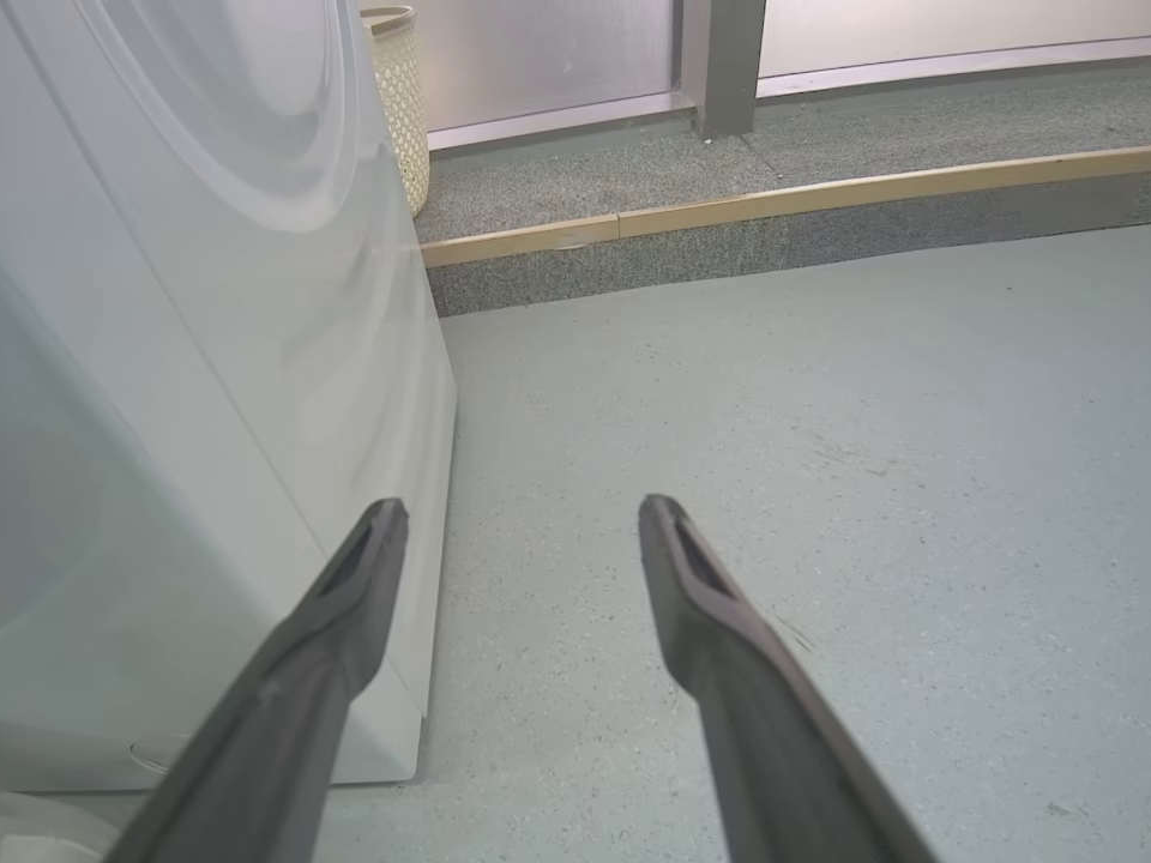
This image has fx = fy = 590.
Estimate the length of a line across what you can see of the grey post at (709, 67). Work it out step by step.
Actual size: about 13.2 cm
Endpoints: (678, 67), (757, 69)
Apparent size = sqrt((757 - 678)^2 + (69 - 67)^2) = 79 px
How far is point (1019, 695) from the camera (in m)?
0.427
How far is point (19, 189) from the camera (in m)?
0.147
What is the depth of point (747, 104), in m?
0.943
